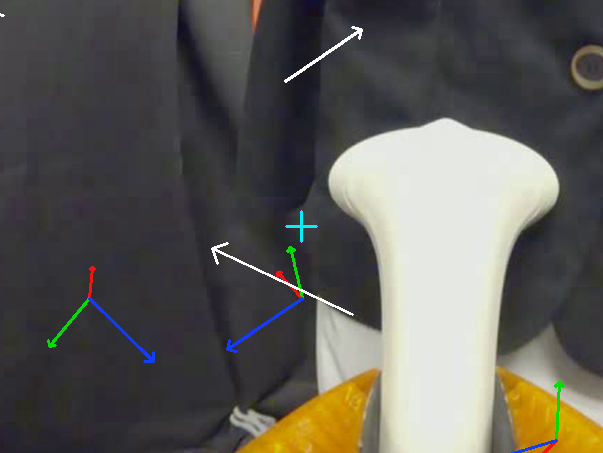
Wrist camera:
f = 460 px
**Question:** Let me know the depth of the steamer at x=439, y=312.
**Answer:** Approx. 12.2 cm.

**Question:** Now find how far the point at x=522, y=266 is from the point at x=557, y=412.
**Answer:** Approx. 15.2 cm.

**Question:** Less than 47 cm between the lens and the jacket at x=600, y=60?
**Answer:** Yes.

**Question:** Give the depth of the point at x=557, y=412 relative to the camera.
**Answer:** Approx. 10.1 cm.

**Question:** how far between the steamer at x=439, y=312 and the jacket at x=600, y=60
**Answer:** Approx. 18.6 cm.

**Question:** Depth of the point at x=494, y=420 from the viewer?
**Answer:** Approx. 10.6 cm.

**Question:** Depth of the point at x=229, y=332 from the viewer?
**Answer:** Approx. 125.6 cm.

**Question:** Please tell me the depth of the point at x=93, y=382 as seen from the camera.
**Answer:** Approx. 98.0 cm.

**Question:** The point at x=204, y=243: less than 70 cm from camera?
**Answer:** No.

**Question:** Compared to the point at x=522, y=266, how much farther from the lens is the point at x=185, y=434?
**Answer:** Approx. 97.2 cm.

